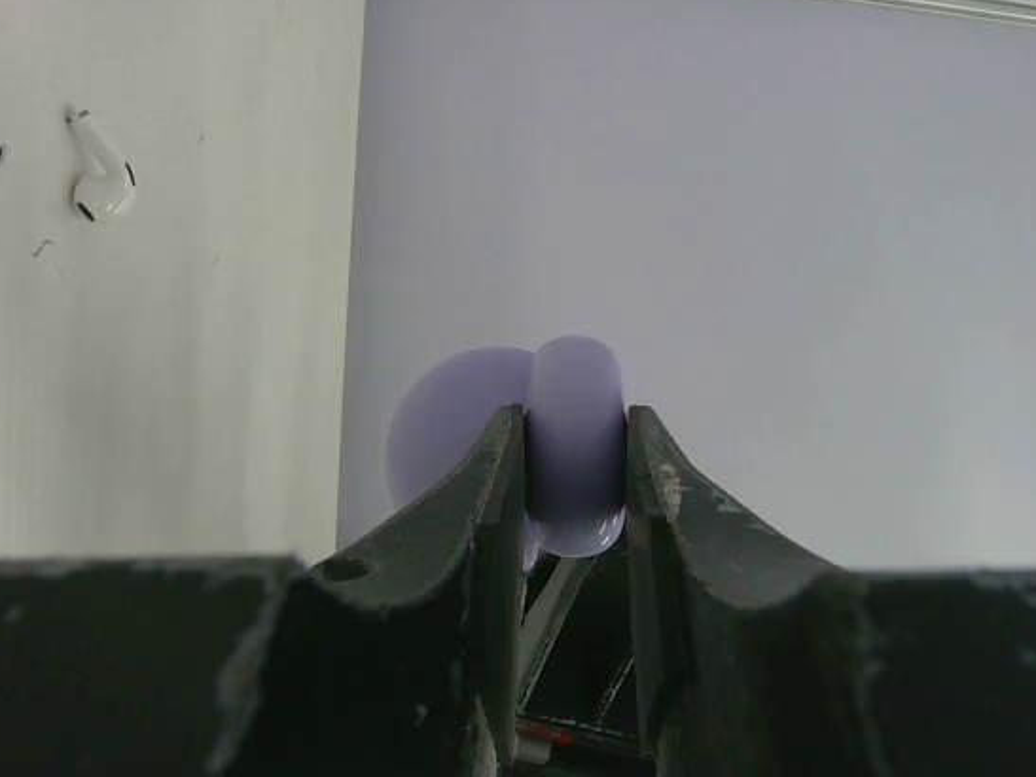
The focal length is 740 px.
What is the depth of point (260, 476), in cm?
43.0
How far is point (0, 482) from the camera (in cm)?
18.9
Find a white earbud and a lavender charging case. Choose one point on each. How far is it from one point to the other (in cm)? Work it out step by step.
White earbud: pixel (99, 171), depth ≈ 21.8 cm
Lavender charging case: pixel (580, 379), depth ≈ 14.3 cm
Difference in the image plane ≈ 15.4 cm
Depth difference = 21.8 − 14.3 = 7.5 cm
Distance = √(difference in the image plane² + depth difference²) = √(15.4² + 7.5²) = 17.1 cm
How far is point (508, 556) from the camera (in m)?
0.078
